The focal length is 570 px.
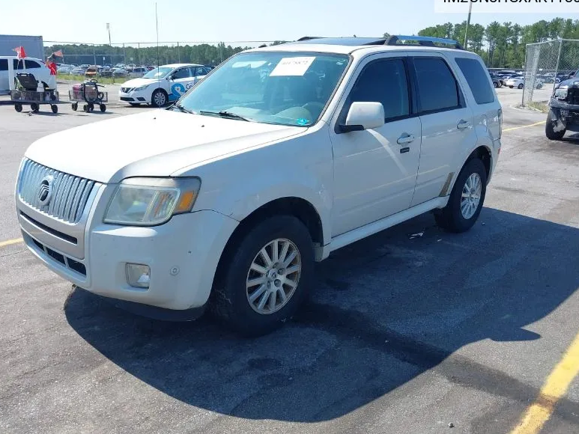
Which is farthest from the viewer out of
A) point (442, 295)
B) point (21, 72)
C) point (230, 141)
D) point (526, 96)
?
point (526, 96)

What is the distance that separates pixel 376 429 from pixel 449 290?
2030 millimetres

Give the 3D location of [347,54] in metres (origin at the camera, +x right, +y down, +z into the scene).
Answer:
(0.46, -1.31, 4.55)

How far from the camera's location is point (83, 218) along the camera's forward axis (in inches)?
129

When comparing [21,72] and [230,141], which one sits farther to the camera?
[21,72]

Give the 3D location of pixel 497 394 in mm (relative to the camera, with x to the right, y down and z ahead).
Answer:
(1196, 1021, 3258)

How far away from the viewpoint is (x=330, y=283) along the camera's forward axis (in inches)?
188

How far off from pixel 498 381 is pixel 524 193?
5500 mm

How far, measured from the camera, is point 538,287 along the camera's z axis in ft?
15.8

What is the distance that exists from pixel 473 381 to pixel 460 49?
401 centimetres

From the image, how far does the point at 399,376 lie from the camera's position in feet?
11.2

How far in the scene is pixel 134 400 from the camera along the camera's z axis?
311 cm

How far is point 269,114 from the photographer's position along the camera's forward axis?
434 cm

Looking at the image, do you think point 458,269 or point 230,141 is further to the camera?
point 458,269

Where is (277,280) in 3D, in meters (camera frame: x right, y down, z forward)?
(-0.08, 0.44, 3.86)

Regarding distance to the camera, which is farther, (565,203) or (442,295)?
(565,203)

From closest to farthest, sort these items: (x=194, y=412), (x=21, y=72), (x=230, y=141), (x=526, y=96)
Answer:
(x=194, y=412), (x=230, y=141), (x=21, y=72), (x=526, y=96)

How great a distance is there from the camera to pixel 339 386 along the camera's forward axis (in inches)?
130

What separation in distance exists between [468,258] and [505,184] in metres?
3.87

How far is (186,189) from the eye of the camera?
126 inches

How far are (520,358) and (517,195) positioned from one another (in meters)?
4.95

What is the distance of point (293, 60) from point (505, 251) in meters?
2.89

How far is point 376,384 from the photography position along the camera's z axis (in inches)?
131
